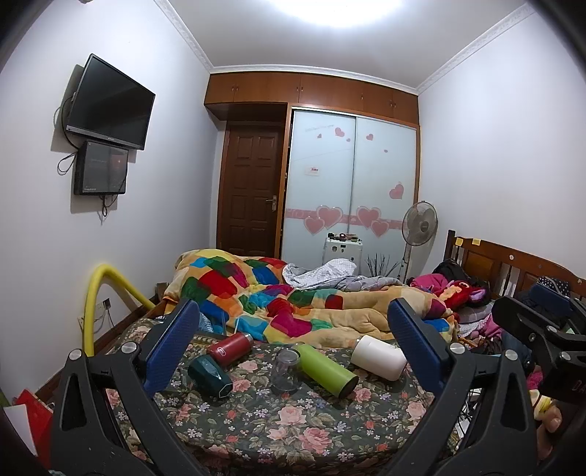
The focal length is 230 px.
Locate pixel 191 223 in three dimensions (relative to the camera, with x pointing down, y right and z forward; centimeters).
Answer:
(-14.6, -119.3, 244.8)

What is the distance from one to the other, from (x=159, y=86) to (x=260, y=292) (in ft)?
5.788

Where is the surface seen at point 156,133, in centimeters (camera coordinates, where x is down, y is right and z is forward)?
(-83.8, -112.7, 145.6)

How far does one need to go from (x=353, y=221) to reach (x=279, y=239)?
0.829m

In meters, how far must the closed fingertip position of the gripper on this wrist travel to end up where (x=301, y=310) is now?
0.876

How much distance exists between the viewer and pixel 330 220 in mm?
2415

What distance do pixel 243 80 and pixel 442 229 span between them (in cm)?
269.7

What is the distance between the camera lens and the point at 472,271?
48.88 inches

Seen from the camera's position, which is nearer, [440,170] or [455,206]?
[455,206]

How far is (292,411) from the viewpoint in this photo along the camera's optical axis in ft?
1.173

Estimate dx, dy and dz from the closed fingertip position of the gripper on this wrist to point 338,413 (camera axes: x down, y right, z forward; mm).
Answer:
(332, 93, 219)

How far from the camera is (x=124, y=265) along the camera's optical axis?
4.166 feet

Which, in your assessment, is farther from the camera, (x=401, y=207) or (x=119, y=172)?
(x=401, y=207)

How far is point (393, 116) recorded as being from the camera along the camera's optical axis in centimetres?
217.8

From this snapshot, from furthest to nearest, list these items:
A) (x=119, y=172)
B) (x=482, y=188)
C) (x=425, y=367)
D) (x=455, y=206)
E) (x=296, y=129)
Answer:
(x=296, y=129) → (x=455, y=206) → (x=482, y=188) → (x=119, y=172) → (x=425, y=367)

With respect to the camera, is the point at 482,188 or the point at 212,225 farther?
the point at 212,225

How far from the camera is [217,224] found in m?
3.073

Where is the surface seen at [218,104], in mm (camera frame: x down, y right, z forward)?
(-1551, -881, 2219)

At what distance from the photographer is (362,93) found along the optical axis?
84.38 inches

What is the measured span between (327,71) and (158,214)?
7.702 ft

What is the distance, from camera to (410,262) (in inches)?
93.67

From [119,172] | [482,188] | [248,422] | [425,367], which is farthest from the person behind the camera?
[482,188]

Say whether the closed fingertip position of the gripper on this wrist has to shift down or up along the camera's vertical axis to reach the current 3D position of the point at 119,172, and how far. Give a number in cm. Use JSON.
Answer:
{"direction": "up", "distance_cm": 42.7}

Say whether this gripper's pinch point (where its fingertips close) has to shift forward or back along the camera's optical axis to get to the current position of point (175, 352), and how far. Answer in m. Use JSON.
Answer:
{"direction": "back", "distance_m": 0.051}

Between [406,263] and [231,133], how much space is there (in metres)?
2.792

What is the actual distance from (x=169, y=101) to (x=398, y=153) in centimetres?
243.5

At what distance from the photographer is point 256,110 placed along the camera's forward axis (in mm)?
2444
